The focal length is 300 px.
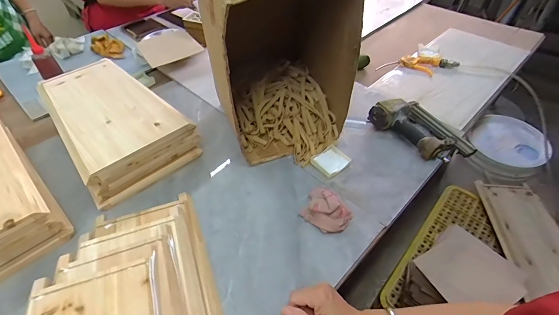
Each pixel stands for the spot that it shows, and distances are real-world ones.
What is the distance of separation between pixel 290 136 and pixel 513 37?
3.746 feet

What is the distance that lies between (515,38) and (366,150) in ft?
3.259

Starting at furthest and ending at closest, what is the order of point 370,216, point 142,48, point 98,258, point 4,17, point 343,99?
point 4,17 > point 142,48 > point 343,99 > point 370,216 > point 98,258

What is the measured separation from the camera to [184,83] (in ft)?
3.286

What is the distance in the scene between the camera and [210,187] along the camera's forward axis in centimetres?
70.3

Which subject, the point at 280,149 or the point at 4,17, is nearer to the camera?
the point at 280,149

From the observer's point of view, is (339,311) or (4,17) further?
(4,17)

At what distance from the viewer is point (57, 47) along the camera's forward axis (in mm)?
1068

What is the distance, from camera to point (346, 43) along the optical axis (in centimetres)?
65.5

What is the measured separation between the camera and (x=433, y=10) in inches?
53.94

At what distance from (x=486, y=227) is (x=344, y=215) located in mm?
707

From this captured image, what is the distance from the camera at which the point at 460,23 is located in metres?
1.273

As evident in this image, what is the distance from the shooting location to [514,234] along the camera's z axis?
963 mm

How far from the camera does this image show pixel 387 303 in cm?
87.5

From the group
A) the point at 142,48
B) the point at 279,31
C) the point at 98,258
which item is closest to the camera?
the point at 98,258

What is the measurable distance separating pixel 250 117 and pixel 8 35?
1055 mm

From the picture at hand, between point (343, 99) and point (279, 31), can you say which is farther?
point (279, 31)

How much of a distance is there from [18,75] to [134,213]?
2.558 ft

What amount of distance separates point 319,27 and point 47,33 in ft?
4.023

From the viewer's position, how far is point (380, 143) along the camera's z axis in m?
0.784

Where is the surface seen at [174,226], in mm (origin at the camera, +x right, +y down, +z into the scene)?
(-202, 133, 585)

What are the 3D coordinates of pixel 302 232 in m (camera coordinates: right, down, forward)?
(0.047, 0.152, 0.616)

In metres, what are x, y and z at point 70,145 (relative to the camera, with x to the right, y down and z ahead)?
(-0.459, -0.026, 0.668)
